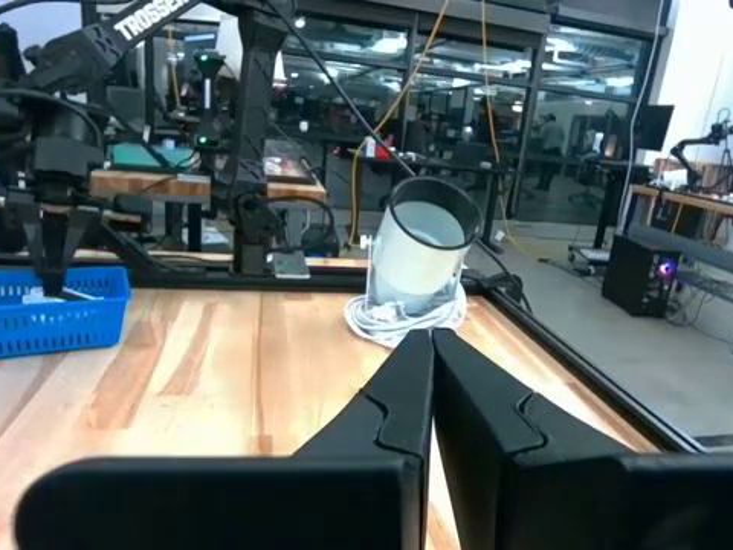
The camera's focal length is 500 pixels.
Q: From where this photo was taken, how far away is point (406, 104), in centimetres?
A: 485.4 centimetres
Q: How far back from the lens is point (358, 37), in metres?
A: 4.659 metres
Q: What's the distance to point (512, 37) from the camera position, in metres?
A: 4.765 metres
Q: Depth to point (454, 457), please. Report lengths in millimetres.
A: 84 millimetres
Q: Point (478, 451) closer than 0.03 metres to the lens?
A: No
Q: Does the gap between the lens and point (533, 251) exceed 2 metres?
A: Yes
